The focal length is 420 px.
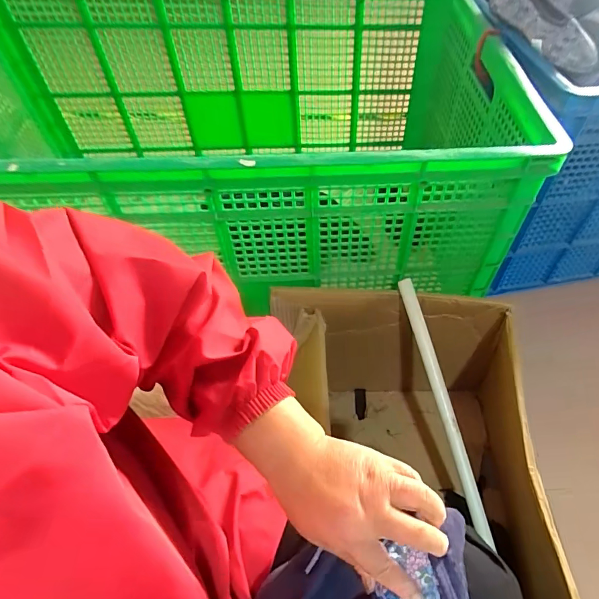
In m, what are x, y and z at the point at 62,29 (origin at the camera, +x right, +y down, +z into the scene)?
(-0.502, -0.575, 1.088)

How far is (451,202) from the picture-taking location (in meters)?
0.667

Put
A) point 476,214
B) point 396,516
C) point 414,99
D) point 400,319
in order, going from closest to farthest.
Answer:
1. point 396,516
2. point 476,214
3. point 400,319
4. point 414,99

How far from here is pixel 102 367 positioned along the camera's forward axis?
0.277 meters

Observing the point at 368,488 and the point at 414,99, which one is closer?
the point at 368,488

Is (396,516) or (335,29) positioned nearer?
(396,516)

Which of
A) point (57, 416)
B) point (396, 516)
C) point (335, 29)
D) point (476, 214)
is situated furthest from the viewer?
point (335, 29)

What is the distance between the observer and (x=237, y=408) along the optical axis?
0.334 m

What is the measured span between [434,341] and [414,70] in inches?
28.29

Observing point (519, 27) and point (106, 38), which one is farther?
point (106, 38)

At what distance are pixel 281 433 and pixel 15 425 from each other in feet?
0.600

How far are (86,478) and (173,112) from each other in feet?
3.769

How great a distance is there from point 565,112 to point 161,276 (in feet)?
2.482

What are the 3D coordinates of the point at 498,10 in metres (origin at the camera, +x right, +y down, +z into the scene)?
(0.391, -0.550, 0.854)

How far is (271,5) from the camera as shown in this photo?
102.5 cm

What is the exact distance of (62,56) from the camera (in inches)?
44.77

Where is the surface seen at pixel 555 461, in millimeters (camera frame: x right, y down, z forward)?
(552, 348, 812)

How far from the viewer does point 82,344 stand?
0.878 ft

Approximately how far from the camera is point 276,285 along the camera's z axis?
0.773 m

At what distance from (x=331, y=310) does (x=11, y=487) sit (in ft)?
2.031

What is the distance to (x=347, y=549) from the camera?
29.4 cm

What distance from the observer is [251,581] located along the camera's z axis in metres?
0.360

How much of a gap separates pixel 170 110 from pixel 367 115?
0.526 meters
